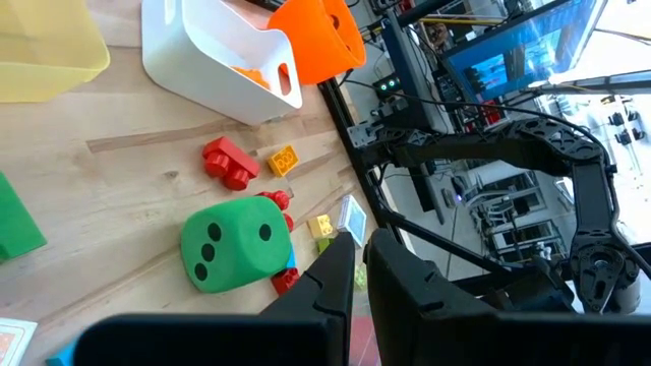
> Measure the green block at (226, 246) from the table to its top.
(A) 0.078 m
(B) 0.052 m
A
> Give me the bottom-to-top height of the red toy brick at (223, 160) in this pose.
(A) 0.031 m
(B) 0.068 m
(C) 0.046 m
A
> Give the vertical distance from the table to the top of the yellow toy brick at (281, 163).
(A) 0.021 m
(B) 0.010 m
A
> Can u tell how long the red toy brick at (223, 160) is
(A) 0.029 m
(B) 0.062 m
B
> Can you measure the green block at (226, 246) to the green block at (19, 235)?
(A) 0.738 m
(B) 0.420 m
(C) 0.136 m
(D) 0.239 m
C
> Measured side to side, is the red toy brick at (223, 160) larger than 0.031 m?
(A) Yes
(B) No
A
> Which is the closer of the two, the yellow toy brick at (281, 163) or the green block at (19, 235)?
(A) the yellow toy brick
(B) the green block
B
